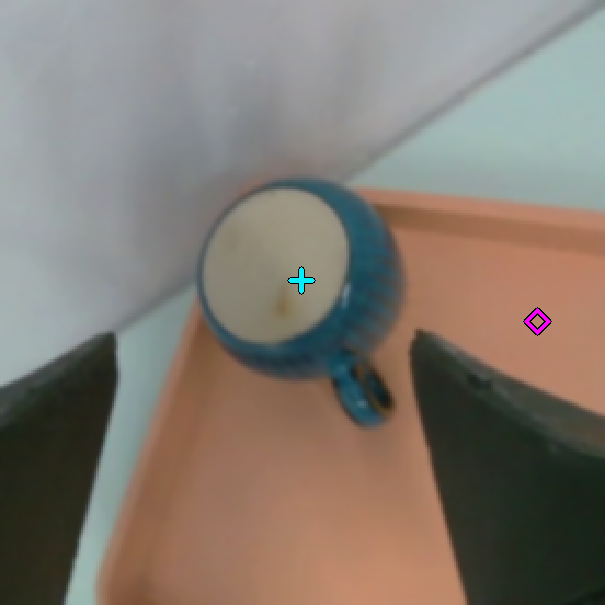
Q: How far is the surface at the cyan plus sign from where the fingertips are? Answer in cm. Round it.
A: 5 centimetres
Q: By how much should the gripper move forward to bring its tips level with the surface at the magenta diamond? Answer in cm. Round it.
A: 4 centimetres
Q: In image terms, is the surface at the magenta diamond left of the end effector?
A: no
